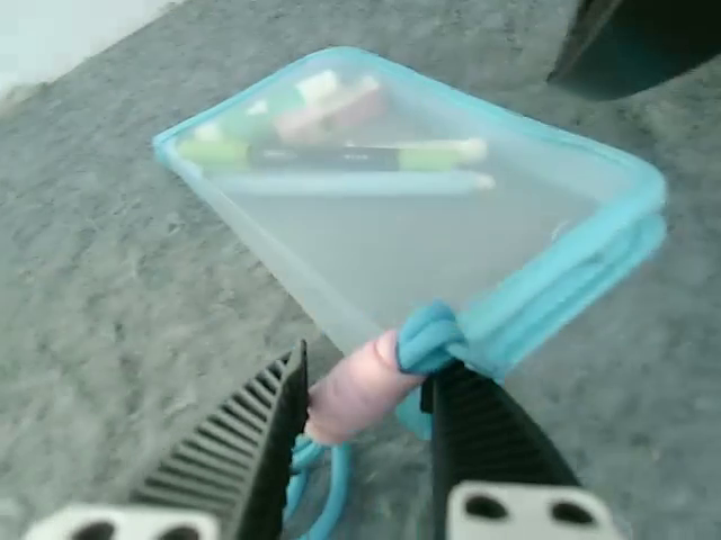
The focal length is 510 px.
Please determine how far apart the point at (659, 519) and the point at (642, 487) are. Answer in millimetres. Roughly is fine. Leave out the unit.
9
Quick one: depth of the point at (171, 413) (millimetres)? Roughly is fine. Leave out the unit.
192
Depth reading at the point at (356, 394) (millimetres)? Roughly is fine. Leave out the unit.
112
What's the range from the camera to the point at (90, 162) (millimetres)? Roughly is fine. Leave out the unit.
279
Checking: how far is the point at (219, 295) from my camera right now (millimetres)? Roughly is fine. Leave out the unit.
214
